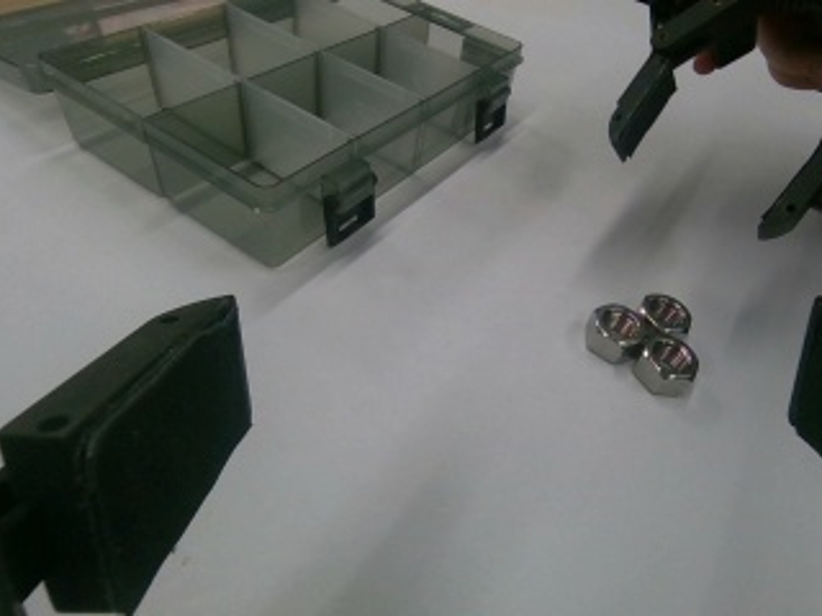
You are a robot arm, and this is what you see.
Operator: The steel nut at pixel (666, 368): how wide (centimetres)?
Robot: approx. 2.0 centimetres
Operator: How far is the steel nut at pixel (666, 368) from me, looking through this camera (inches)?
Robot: approx. 8.2 inches
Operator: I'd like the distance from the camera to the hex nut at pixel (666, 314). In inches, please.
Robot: approx. 9.0 inches
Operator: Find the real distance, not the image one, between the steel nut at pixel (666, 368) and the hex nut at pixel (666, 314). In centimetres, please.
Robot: approx. 3.0 centimetres
